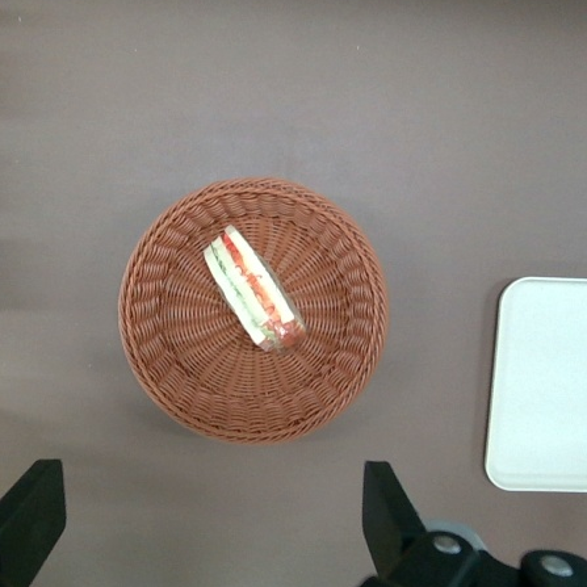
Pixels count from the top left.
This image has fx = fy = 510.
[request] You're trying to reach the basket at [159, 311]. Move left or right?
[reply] left
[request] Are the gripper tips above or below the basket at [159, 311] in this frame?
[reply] below
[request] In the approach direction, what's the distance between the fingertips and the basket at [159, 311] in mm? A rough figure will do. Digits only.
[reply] 434
